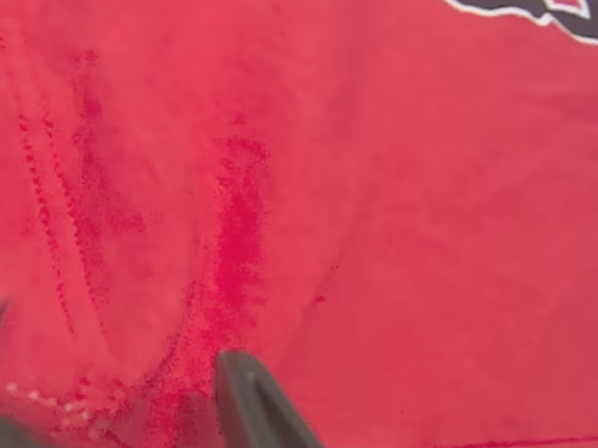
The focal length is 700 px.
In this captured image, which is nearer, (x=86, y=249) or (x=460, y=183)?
(x=86, y=249)

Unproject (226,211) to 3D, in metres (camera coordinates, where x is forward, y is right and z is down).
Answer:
(0.142, -0.014, -0.002)

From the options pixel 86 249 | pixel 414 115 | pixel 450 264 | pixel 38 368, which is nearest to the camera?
pixel 38 368

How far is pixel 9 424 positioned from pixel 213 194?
6.0 centimetres

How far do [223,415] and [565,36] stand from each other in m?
0.190

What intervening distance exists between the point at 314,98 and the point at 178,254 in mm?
65

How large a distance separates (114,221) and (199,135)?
33 millimetres

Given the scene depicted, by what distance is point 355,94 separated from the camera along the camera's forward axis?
0.603ft

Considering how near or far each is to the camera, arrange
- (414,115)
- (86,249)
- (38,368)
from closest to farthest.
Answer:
(38,368) < (86,249) < (414,115)

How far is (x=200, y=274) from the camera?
0.129 metres

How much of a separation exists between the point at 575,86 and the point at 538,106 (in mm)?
21

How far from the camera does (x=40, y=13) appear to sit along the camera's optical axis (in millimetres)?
151

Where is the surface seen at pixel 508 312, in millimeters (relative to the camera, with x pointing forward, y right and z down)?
(169, 44, 20)

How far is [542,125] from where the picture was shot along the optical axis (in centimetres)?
21.4

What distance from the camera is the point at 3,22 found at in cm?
14.6

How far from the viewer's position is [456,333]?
16.0 centimetres

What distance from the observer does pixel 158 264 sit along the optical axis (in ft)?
0.395

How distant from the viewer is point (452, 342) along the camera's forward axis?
0.519 feet

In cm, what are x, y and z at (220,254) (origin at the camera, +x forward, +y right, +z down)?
(13.5, -1.4, 0.6)

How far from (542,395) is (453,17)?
4.36 inches

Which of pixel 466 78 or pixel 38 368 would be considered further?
pixel 466 78

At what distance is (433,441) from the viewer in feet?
0.479

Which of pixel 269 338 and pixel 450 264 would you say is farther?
pixel 450 264
